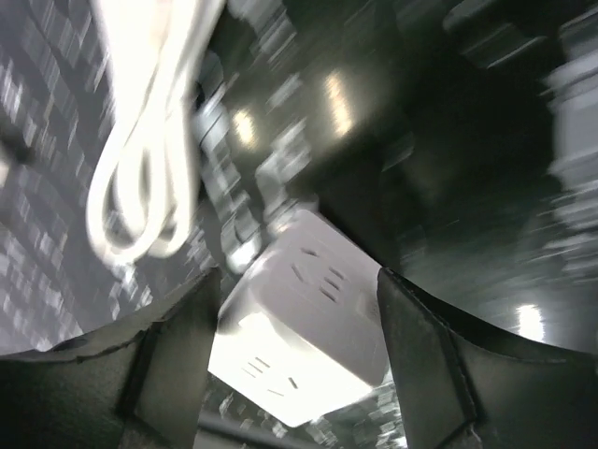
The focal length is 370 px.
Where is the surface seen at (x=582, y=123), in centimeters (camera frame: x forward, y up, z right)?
(11.0, 3.2, 8.5)

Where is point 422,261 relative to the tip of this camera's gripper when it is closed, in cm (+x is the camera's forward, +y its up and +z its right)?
(1.1, 0.5, 5.4)

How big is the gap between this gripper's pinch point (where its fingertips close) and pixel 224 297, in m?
0.105

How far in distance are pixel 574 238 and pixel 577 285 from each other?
0.069 ft

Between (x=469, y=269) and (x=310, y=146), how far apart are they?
3.32 inches

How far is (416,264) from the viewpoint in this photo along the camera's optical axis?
162 millimetres

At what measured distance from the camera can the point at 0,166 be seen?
284 millimetres

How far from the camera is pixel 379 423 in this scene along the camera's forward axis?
0.778 ft

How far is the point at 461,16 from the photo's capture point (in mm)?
110

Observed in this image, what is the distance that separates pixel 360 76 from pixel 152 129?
0.303 ft

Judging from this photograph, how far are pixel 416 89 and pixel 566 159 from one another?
0.175 feet

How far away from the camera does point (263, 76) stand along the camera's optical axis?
5.86 inches

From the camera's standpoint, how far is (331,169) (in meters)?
0.157

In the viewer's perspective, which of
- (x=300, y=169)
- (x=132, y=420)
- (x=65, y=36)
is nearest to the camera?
(x=132, y=420)

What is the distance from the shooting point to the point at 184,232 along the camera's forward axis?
0.188m

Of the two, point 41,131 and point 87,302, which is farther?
point 87,302

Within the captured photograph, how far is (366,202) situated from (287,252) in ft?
0.139

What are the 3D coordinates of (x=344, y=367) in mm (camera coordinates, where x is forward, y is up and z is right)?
(126, -48, 14)

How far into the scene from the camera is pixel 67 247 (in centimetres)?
31.1

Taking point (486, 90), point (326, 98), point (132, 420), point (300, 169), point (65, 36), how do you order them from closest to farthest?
point (132, 420)
point (486, 90)
point (326, 98)
point (300, 169)
point (65, 36)

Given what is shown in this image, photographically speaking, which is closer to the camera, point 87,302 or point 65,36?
point 65,36

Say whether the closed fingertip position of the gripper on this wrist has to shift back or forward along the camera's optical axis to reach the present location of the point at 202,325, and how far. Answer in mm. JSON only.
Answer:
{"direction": "back", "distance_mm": 30}

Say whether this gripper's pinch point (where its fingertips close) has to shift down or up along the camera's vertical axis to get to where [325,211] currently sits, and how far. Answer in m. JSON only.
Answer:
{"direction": "up", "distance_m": 0.027}

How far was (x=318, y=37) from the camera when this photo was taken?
132 mm

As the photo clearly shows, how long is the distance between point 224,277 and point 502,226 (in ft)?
0.521

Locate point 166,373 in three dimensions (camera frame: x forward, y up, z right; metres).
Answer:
(0.088, -0.035, -0.033)
